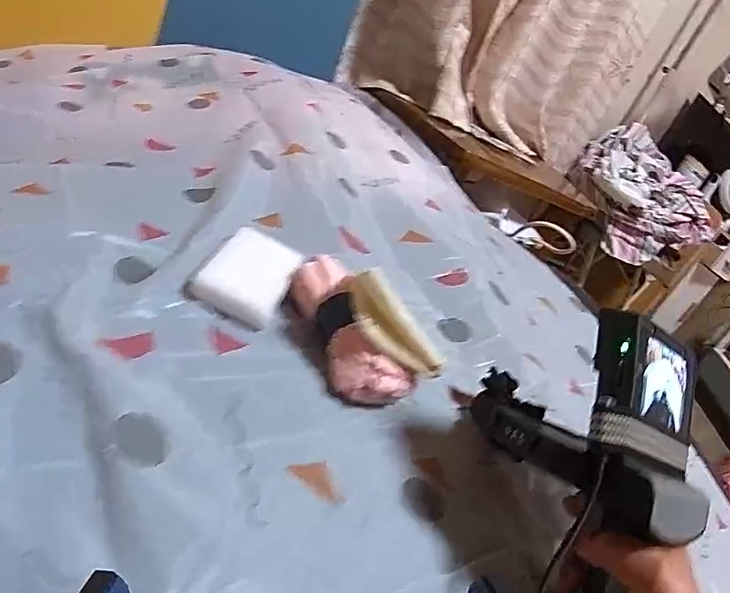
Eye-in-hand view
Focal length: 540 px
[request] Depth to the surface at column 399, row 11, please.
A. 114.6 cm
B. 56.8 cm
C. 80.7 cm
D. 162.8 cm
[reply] A.
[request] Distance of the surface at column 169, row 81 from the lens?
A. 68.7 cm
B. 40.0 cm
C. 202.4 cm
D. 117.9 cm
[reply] A.
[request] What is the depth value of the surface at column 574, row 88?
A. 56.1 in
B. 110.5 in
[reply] A.
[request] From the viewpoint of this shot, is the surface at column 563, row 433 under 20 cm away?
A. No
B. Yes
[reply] A.
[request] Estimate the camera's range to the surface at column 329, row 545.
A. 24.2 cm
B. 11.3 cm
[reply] A.
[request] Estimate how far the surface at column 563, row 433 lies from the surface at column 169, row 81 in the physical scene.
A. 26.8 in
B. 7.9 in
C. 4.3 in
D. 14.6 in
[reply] A.
